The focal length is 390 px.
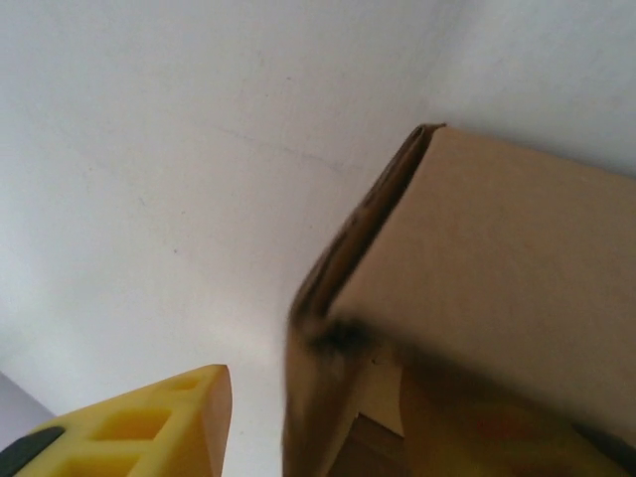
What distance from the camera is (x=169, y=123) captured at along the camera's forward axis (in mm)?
96

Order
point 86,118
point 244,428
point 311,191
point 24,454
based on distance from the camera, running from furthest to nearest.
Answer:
point 244,428, point 86,118, point 311,191, point 24,454

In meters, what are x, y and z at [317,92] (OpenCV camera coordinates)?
(0.001, -0.027, 0.072)

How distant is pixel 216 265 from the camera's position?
0.398 ft

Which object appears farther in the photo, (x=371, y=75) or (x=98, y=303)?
(x=98, y=303)

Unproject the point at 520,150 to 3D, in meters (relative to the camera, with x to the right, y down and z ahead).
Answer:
(0.032, -0.014, 0.060)

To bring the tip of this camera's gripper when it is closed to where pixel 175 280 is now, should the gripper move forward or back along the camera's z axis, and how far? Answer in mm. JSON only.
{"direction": "forward", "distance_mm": 48}

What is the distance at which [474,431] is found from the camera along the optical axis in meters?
0.063

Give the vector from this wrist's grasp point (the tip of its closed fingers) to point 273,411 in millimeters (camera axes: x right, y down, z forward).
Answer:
(-19, 39, 71)

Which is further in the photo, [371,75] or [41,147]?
[41,147]

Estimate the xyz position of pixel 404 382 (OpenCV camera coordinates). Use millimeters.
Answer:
(21, 33, 90)

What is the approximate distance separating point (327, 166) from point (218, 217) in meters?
0.041

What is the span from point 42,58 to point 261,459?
0.203 meters

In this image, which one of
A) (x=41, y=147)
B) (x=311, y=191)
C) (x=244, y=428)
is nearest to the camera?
(x=311, y=191)

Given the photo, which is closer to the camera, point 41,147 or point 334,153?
point 334,153

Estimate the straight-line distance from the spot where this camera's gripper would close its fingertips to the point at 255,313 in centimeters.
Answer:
4.0

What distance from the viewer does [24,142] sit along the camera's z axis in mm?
139

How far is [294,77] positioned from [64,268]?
178 mm

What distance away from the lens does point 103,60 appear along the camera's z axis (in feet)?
0.310

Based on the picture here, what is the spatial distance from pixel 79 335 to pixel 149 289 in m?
0.136

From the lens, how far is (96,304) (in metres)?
0.199

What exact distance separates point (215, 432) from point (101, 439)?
25 millimetres

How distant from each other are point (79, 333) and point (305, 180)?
23.1 cm

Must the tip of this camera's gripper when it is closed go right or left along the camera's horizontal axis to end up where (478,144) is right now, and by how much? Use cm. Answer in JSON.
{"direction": "right", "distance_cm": 2.4}

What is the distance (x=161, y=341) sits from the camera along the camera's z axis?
0.182 meters

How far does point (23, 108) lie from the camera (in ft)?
0.413

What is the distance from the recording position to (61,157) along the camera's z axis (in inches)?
5.18
